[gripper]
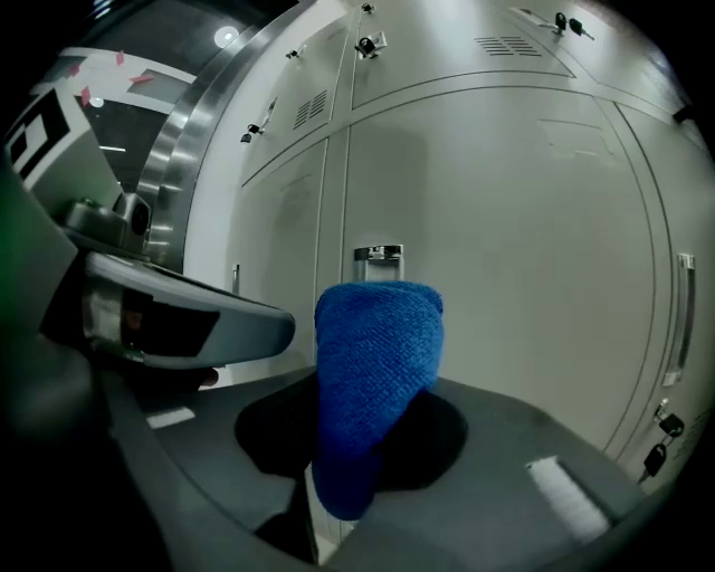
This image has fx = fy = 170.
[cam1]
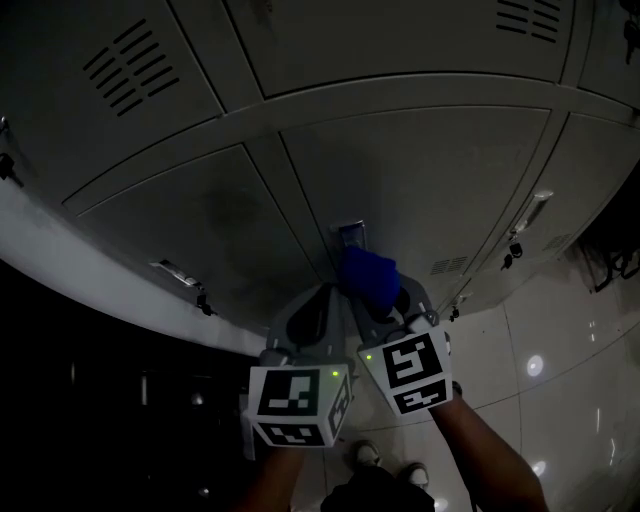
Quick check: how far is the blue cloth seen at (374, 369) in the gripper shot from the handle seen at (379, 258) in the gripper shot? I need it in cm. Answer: ~8.6 cm
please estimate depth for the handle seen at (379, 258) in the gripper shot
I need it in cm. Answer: ~12.8 cm
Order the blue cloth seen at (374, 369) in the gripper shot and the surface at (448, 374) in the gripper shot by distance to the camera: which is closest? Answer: the blue cloth seen at (374, 369) in the gripper shot
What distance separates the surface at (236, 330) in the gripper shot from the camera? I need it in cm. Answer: ~6.3 cm
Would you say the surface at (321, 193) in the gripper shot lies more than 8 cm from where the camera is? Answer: yes
